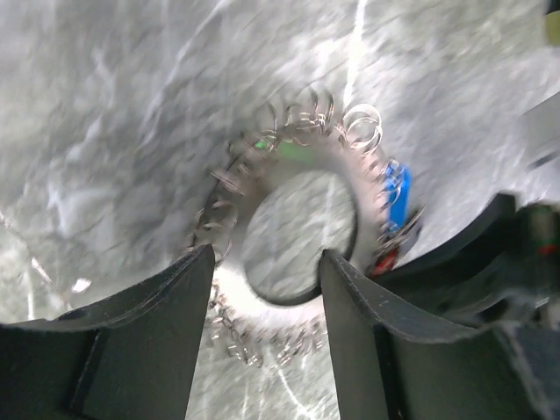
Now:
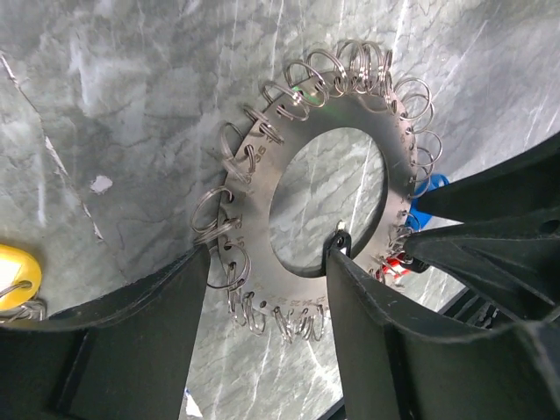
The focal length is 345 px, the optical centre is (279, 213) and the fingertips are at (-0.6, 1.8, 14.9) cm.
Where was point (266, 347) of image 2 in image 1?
[244, 396]
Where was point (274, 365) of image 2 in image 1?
[254, 410]
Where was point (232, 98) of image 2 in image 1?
[191, 199]
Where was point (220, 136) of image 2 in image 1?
[182, 231]
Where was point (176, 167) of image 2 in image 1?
[146, 262]
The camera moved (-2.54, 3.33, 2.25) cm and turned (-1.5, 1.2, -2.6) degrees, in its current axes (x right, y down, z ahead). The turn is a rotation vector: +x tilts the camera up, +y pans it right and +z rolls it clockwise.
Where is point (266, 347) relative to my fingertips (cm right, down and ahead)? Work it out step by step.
Same point in image 1: (244, 396)
Lens distortion: small
Corrected for the turn = (244, 396) rotated by (1.5, -1.2, 2.6) degrees = (229, 383)
Parallax in x = 229 - 266 = -37 px
Pixels from centre = 229 - 279 = -50 px
Depth = (focal length · move right - pixels from centre · move ahead) / parallax = (345 · (-2.54) - (-50) · 2.25) / (-37) = (-876.3 - (-112.5)) / (-37) = -763.8 / (-37) = 20.6 cm
Right of the camera = (x - centre x) · depth / focal length = (266 - 279) · 20.6 / 345 = -0.8 cm
Down from the camera = (y - centre y) · depth / focal length = (347 - 213) · 20.6 / 345 = 8.0 cm
Offset = (right, down, depth) - fingertips = (-0.8, 8.0, 20.6) - (-0.6, 1.8, 14.9) = (-0.2, 6.2, 5.7) cm
Between the fingers? no
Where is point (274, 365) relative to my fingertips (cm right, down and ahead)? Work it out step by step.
Same point in image 1: (254, 410)
Lens distortion: small
Corrected for the turn = (254, 410) rotated by (1.5, -1.2, 2.6) degrees = (239, 397)
Parallax in x = 239 - 274 = -35 px
Pixels from centre = 239 - 279 = -40 px
Depth = (focal length · move right - pixels from centre · move ahead) / parallax = (345 · (-2.54) - (-40) · 2.25) / (-35) = (-876.3 - (-90)) / (-35) = -786.3 / (-35) = 22.5 cm
Right of the camera = (x - centre x) · depth / focal length = (274 - 279) · 22.5 / 345 = -0.3 cm
Down from the camera = (y - centre y) · depth / focal length = (365 - 213) · 22.5 / 345 = 9.9 cm
Offset = (right, down, depth) - fingertips = (-0.3, 9.9, 22.5) - (-0.6, 1.8, 14.9) = (0.3, 8.1, 7.6) cm
Between the fingers? no
